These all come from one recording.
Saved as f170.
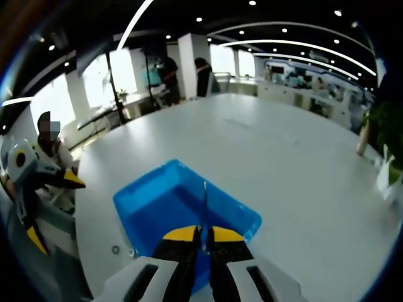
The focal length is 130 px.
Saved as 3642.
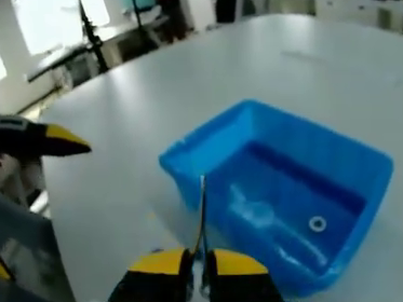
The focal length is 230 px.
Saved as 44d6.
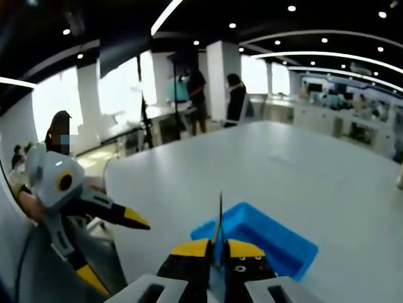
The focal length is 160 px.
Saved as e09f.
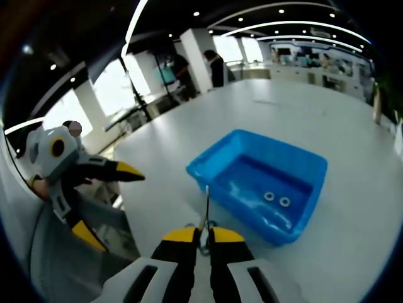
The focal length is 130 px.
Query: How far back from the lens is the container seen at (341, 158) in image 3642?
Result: ~0.18m.
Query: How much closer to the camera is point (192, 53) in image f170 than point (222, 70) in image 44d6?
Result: 0.75m.
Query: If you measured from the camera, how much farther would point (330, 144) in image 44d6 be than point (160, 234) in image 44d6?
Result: ~0.35m.
